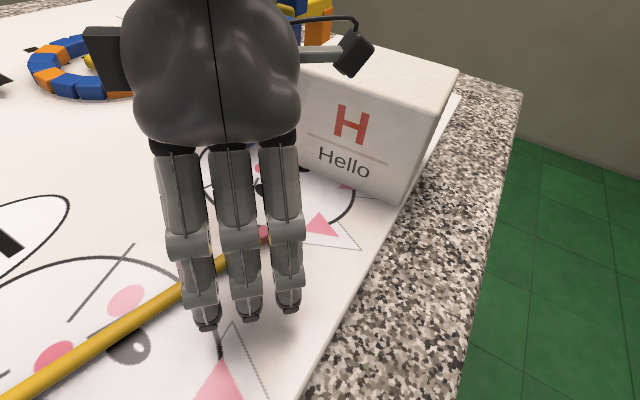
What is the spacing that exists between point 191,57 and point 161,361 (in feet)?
0.724

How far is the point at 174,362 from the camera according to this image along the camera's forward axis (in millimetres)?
239

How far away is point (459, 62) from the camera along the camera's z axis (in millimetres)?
1861

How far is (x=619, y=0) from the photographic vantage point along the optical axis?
1.394 metres

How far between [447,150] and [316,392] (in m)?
0.387

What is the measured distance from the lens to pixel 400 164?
333 millimetres

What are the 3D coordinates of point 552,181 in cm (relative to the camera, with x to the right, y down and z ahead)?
(125.1, -10.0, 167.6)

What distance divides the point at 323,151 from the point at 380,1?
1921 mm

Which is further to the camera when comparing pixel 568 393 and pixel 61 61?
pixel 568 393

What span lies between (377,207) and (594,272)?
1.426 metres

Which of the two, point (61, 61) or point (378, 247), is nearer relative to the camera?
point (378, 247)

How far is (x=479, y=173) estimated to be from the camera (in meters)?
0.452

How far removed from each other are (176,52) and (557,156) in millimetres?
2261

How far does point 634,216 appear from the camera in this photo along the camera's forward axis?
1547mm

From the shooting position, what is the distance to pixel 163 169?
0.176 meters

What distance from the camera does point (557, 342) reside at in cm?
106.0

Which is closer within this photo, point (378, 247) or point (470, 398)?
point (378, 247)

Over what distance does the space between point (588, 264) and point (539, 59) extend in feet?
3.545

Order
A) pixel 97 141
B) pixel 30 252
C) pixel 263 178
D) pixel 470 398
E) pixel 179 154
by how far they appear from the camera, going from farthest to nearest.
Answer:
pixel 470 398, pixel 97 141, pixel 30 252, pixel 263 178, pixel 179 154

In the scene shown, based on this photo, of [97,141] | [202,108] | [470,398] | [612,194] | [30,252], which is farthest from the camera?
[612,194]

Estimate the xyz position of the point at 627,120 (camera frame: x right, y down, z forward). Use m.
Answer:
(1.609, -0.416, 1.630)

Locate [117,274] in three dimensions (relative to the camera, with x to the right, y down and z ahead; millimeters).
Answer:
(-184, 68, 283)

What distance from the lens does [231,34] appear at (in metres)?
0.149
